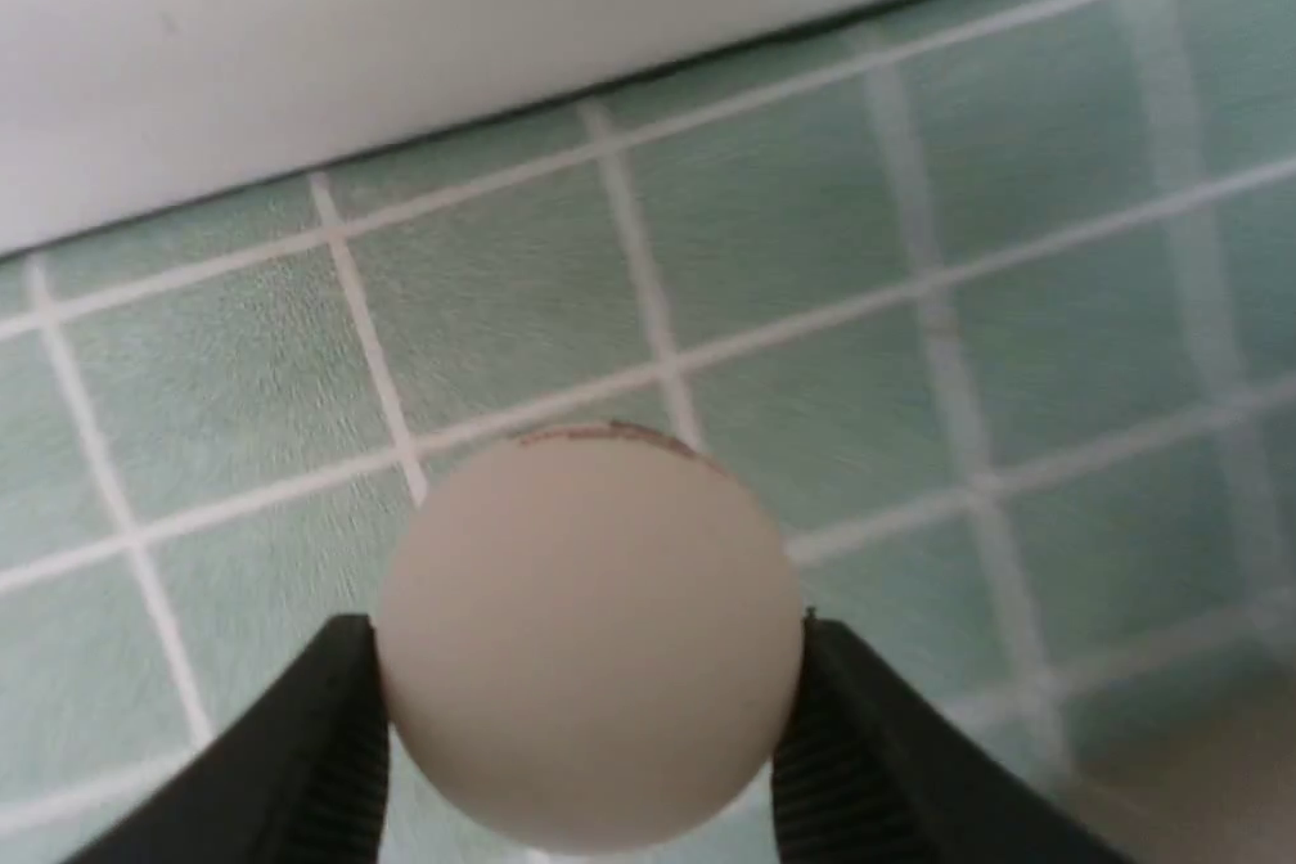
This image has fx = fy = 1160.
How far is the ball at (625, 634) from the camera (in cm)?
10.7
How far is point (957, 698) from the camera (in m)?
0.21
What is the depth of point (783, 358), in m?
0.20
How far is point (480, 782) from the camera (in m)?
0.10
